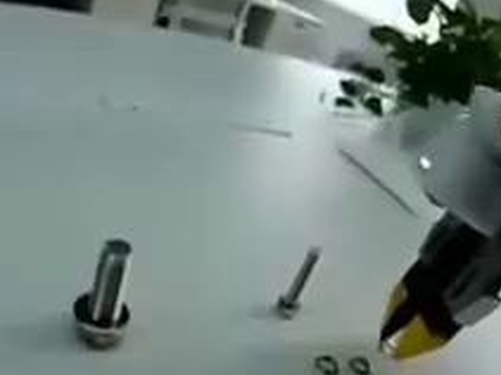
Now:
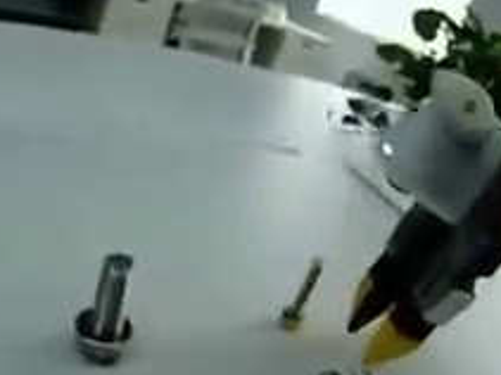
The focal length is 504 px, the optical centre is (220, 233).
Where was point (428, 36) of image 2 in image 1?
[421, 19]
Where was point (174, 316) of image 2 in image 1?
[171, 302]
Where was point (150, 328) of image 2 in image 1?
[147, 314]
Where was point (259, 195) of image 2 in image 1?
[253, 179]
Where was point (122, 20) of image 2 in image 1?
out of view
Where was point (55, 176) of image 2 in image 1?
[49, 161]
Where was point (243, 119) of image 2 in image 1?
[236, 101]
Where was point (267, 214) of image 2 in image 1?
[260, 198]
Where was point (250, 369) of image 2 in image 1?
[246, 355]
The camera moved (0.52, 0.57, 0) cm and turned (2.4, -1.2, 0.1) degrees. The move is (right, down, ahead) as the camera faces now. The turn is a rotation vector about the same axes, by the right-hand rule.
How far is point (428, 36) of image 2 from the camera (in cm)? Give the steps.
Match in image 1: (421, 19)
Lens distortion: too large to triangulate
Estimated depth ≈ 98.4 cm
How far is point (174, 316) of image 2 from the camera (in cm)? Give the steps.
Match in image 1: (171, 302)
Lens distortion: small
Corrected for the turn = (171, 302) rotated by (-2.4, 1.2, -0.1) degrees = (181, 324)
Parallax in y = 324 − 316 = 8 px, too small to triangulate
Estimated depth ≈ 35.7 cm
